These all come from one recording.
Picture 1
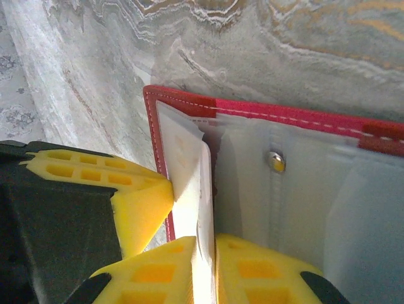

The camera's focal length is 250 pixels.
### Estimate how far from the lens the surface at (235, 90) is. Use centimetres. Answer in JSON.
{"answer_cm": 8.2}

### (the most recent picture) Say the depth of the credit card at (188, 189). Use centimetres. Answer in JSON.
{"answer_cm": 11.0}

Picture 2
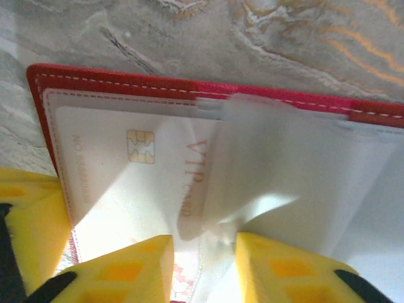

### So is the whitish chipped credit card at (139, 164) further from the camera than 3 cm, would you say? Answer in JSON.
{"answer": true}

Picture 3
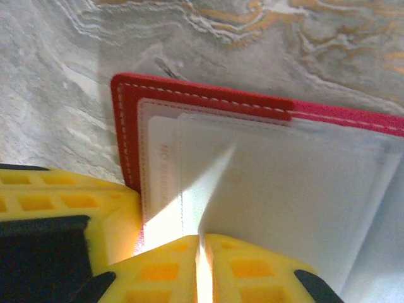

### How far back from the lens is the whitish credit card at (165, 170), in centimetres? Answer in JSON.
{"answer_cm": 8.7}

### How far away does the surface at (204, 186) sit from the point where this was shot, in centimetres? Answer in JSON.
{"answer_cm": 8.4}

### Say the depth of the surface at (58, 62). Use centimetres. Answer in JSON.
{"answer_cm": 9.6}

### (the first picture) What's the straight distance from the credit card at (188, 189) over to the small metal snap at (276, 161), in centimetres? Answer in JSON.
{"answer_cm": 4.9}

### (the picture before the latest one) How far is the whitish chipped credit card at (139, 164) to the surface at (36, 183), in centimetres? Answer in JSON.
{"answer_cm": 4.2}

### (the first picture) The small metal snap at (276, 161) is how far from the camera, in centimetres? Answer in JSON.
{"answer_cm": 7.2}

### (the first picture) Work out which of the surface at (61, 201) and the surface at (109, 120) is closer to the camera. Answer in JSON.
{"answer": "surface at (61, 201)"}

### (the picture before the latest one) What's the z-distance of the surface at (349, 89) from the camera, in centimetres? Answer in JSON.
{"answer_cm": 6.6}

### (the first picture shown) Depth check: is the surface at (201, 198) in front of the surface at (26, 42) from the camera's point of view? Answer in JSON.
{"answer": true}

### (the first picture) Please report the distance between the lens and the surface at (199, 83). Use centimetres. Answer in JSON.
{"answer_cm": 9.5}

